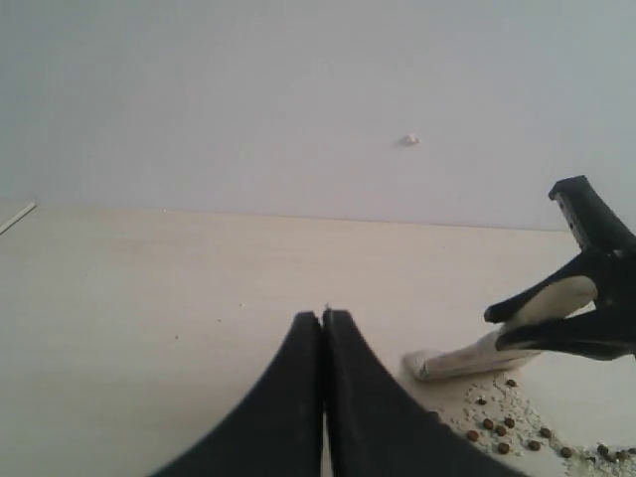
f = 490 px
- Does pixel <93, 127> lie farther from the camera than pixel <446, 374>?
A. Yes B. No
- A
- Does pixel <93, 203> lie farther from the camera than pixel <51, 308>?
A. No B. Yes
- B
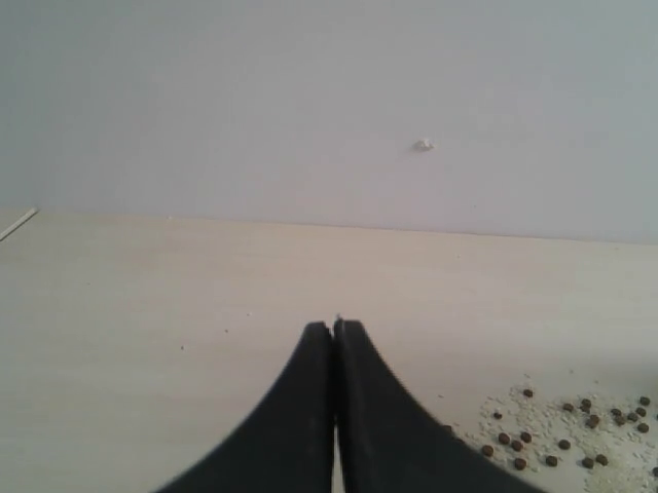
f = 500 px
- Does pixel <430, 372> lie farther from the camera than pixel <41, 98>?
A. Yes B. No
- B
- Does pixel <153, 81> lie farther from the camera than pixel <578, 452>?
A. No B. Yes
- B
